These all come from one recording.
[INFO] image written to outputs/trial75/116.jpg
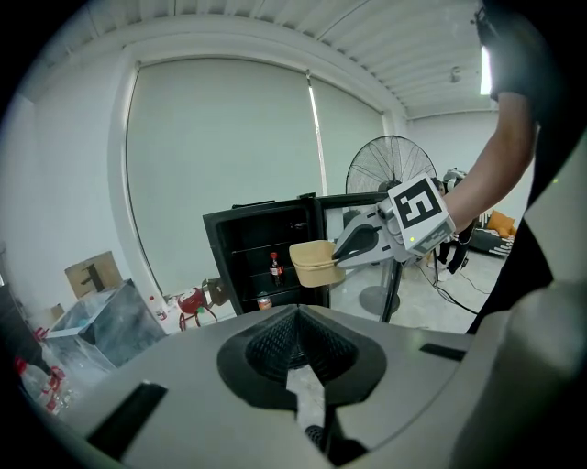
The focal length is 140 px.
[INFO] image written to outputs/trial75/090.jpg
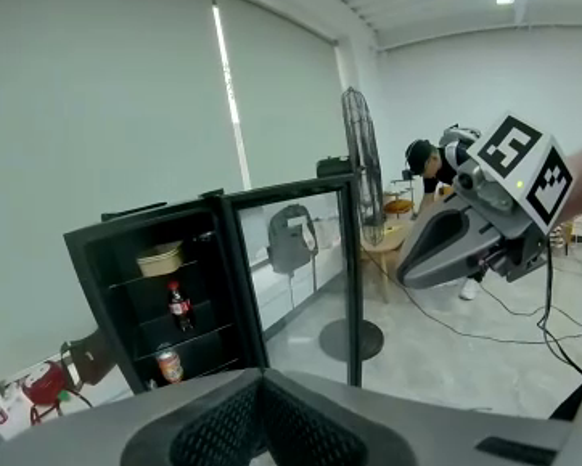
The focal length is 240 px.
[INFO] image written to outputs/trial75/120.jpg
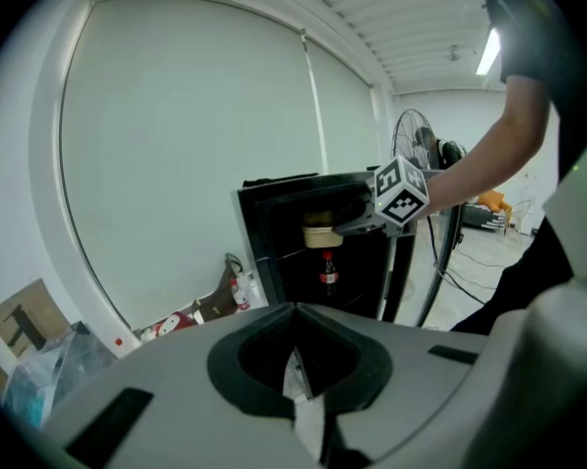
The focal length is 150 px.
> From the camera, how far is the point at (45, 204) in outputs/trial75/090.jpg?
The point at (45, 204) in outputs/trial75/090.jpg sits about 78.5 cm away.
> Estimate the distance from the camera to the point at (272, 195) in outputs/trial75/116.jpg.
Estimated at 124.7 cm.
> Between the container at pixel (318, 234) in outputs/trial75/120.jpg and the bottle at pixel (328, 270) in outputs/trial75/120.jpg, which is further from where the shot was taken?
The bottle.
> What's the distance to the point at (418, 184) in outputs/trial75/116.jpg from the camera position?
The depth is 13.8 cm.
